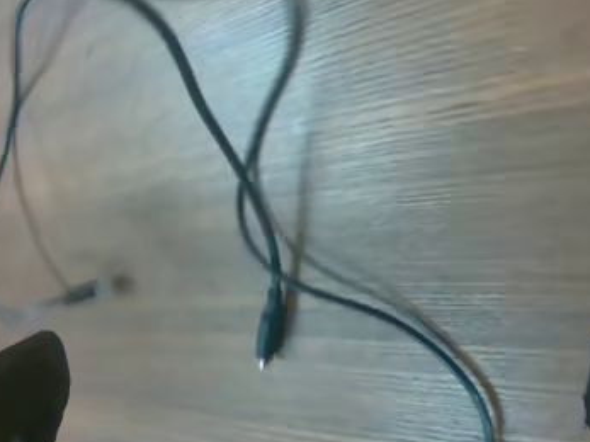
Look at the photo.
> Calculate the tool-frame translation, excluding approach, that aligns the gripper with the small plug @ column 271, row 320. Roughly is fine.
Left: 3 centimetres; down: 10 centimetres
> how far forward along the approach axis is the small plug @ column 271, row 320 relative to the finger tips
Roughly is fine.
Around 13 centimetres
